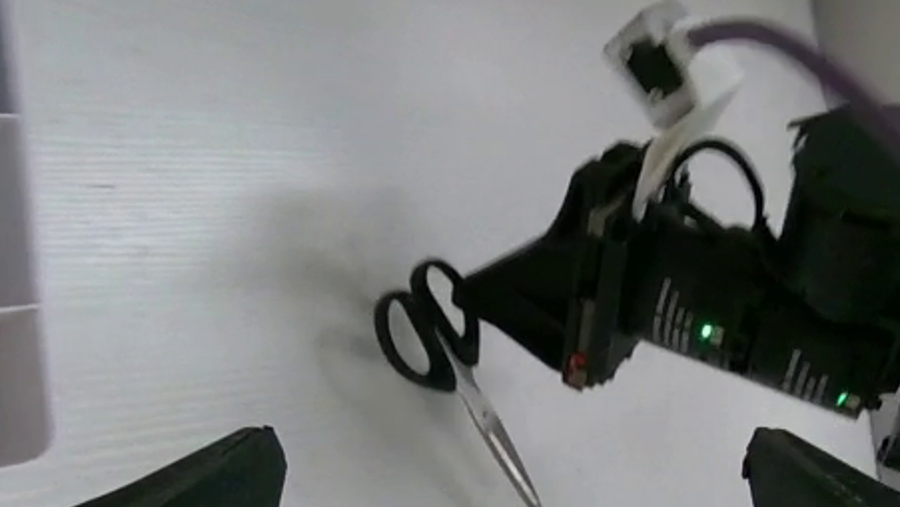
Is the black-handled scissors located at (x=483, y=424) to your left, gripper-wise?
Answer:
Yes.
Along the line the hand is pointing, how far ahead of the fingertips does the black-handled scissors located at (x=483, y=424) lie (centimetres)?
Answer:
17.0 cm.
